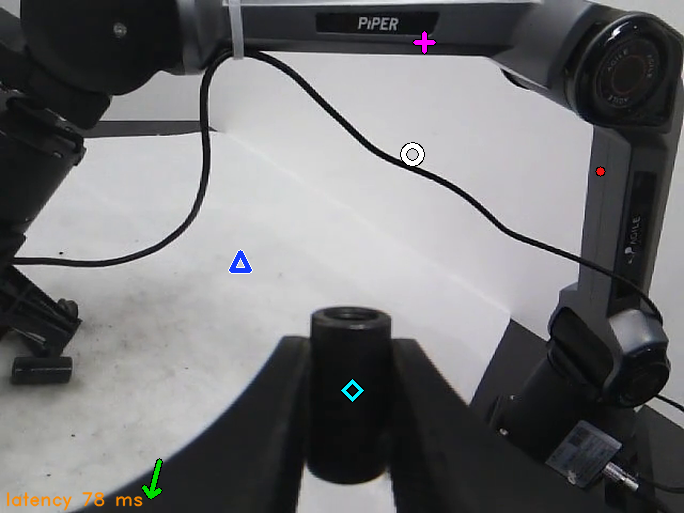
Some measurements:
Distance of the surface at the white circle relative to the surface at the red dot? 40.1 centimetres
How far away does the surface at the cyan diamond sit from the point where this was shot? 10.3 centimetres
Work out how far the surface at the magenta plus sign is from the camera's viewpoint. 32.6 centimetres
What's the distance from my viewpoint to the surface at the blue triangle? 59.9 centimetres
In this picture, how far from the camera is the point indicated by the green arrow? 6.0 centimetres
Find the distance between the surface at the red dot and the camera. 39.8 centimetres
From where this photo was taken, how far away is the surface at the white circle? 78.1 centimetres
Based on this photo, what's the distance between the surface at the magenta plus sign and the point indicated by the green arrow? 31.2 centimetres
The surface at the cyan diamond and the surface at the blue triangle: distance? 50.9 centimetres
